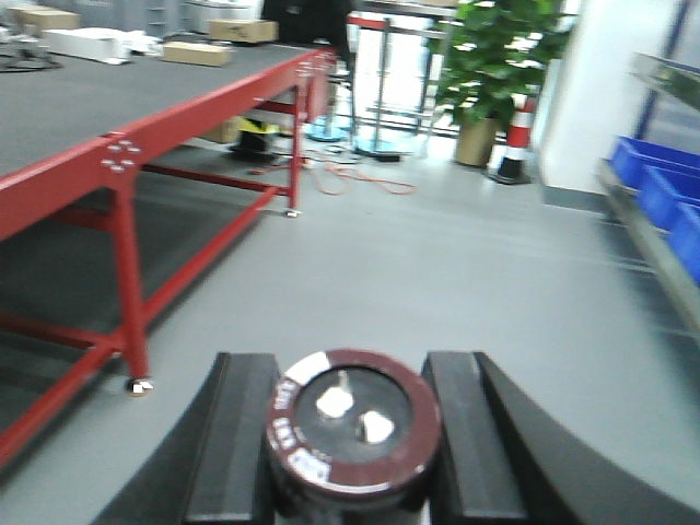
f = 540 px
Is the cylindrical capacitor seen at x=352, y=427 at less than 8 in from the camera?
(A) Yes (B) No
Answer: (A) Yes
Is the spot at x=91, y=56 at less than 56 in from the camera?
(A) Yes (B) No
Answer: (B) No
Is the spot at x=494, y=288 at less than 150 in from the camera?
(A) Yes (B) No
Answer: (A) Yes
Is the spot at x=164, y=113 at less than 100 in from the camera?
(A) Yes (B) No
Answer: (A) Yes
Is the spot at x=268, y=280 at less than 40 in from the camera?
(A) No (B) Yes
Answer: (A) No
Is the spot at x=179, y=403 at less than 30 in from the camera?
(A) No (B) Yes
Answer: (A) No
